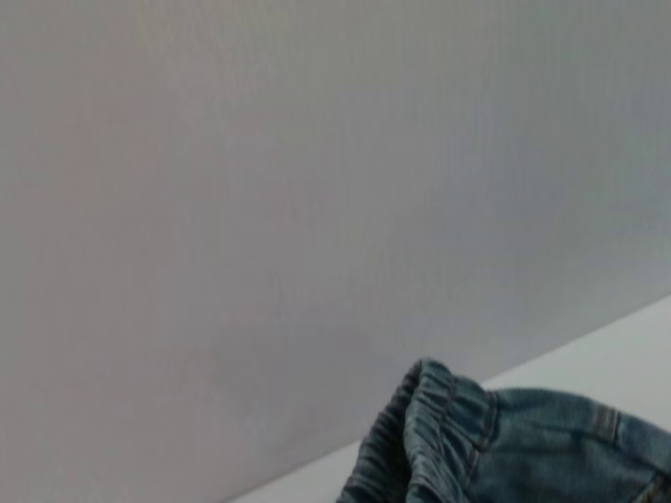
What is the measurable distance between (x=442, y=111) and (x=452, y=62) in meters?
0.027

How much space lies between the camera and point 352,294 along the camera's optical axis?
1.275ft

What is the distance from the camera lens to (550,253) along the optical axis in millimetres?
436

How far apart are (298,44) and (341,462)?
0.283m

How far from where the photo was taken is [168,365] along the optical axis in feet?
1.187

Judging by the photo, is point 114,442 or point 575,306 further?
point 575,306

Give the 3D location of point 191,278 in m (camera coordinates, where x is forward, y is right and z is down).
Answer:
(0.341, -0.073, 0.012)

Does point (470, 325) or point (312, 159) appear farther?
point (470, 325)

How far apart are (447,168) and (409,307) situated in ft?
0.313

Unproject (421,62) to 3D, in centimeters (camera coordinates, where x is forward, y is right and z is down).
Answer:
(32.7, 4.8, -9.8)

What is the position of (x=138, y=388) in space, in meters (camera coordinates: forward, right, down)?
(0.361, -0.106, 0.075)

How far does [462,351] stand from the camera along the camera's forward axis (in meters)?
0.450

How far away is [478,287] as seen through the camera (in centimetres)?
42.7

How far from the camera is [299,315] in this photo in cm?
38.1

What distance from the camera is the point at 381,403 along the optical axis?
443 mm

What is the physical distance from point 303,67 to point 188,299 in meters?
0.137

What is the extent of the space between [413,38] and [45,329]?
23.5cm

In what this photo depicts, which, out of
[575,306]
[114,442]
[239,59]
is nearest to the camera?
[239,59]

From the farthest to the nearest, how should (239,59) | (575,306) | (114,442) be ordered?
(575,306) > (114,442) > (239,59)

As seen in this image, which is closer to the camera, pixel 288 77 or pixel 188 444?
pixel 288 77

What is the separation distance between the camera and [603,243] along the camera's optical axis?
1.479ft

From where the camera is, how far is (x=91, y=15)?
0.261 m

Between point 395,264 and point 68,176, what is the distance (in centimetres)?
19.1
